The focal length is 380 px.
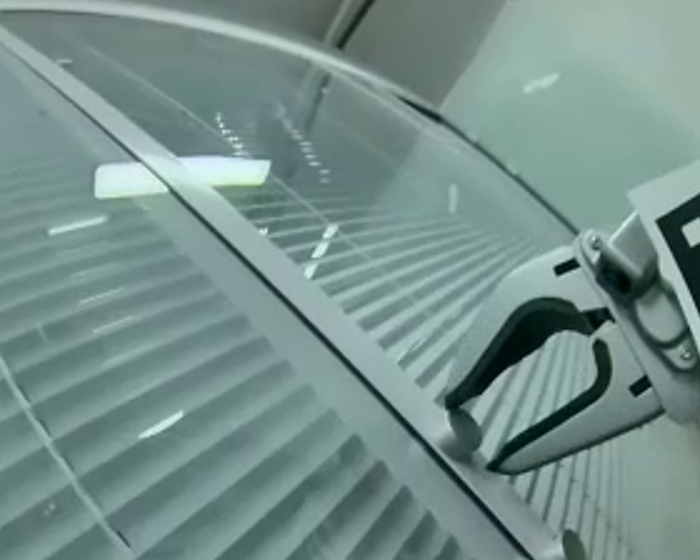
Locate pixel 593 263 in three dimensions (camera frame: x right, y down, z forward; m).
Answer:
(0.114, -0.014, 0.171)

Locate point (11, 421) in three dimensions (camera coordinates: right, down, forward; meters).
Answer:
(-0.168, 0.056, 0.135)

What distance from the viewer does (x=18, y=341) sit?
0.560 ft

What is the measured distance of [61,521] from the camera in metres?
0.11

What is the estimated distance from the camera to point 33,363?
165mm

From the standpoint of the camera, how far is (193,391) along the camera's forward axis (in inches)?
7.93

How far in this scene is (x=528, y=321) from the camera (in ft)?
0.68

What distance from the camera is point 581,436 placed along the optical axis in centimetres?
16.7

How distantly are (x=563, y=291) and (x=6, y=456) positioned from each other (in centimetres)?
28.5

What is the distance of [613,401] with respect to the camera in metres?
0.16

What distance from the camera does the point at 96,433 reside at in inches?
6.03

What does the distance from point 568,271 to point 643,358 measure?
57 millimetres

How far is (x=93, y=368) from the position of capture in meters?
0.18

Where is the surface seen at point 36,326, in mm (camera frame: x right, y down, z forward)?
(-185, 14, 183)
